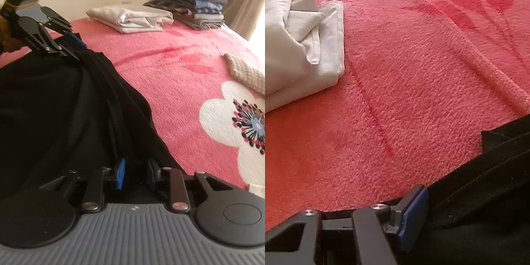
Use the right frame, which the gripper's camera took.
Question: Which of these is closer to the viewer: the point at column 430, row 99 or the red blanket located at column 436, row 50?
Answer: The point at column 430, row 99.

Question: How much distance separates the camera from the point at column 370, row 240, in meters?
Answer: 0.085 m.

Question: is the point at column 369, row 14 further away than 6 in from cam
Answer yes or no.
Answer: Yes.

